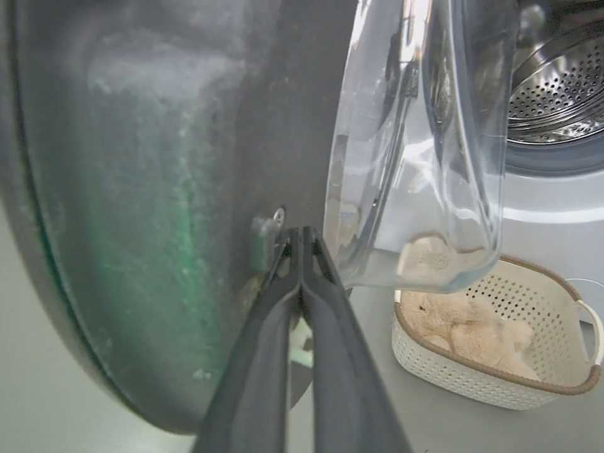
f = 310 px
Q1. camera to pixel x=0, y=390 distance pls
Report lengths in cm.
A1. 56.6 cm

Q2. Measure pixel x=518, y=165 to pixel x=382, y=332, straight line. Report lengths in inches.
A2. 15.2 in

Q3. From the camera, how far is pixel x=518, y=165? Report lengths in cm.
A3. 47.3 cm

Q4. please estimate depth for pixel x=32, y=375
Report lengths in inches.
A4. 22.7 in

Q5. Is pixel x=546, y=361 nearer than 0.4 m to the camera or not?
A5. No

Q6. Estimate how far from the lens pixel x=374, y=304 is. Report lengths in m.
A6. 0.653 m

